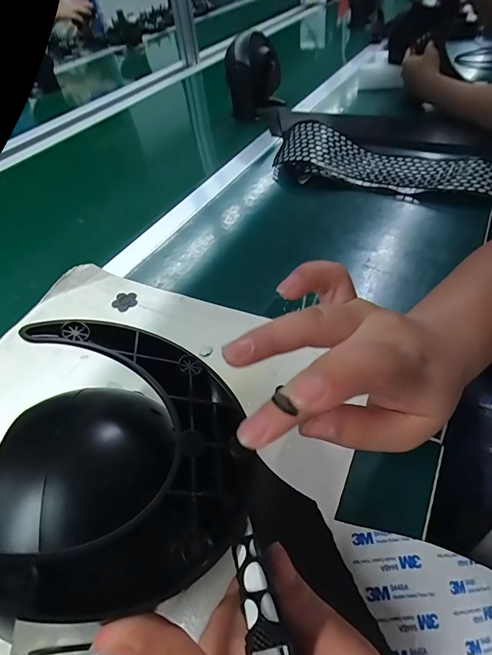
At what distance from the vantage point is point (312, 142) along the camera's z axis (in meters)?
0.573

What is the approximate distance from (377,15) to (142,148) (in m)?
0.913

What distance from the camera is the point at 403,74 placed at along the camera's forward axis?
73.6cm

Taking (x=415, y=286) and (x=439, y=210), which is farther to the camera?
(x=439, y=210)

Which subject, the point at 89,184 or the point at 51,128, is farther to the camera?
the point at 89,184

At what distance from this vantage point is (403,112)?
0.742 m

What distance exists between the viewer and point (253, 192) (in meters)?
0.555

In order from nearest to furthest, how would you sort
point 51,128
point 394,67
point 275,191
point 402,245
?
point 402,245 → point 275,191 → point 394,67 → point 51,128

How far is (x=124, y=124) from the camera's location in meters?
1.464

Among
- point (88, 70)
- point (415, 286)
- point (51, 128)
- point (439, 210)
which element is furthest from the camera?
point (88, 70)

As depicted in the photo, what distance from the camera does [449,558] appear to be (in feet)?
0.748

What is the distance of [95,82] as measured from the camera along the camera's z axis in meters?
1.655

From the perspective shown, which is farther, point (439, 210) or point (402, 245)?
point (439, 210)

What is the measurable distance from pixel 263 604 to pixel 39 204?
190.9 centimetres

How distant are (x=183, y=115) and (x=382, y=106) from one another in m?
0.761

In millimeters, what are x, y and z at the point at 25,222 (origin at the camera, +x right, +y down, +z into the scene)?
(-916, -434, 1592)

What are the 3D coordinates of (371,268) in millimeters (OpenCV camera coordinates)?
(134, -63, 409)

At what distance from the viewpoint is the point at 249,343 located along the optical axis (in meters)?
0.158

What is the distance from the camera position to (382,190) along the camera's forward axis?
518 millimetres

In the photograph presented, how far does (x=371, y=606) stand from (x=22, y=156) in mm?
1740

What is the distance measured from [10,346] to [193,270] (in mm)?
199

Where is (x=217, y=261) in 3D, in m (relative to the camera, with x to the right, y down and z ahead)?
(-0.032, -0.076, 0.445)
